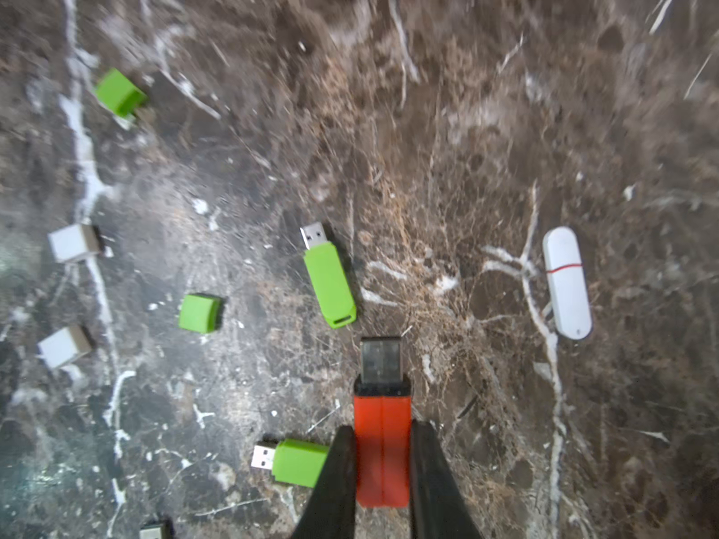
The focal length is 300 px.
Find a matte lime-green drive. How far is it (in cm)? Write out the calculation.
Position in the image: (327, 276)
Edge pixels: (310, 225), (344, 325)
Apparent span = sqrt((344 - 310)**2 + (325 - 225)**2) = 106 px
True span ~ 5.6 cm
Depth = focal length * true span / apparent span = 300 * 5.6 / 106 = 15.8 cm
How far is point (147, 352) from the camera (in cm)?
17.3
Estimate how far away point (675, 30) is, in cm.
18.2
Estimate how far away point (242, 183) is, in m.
0.17
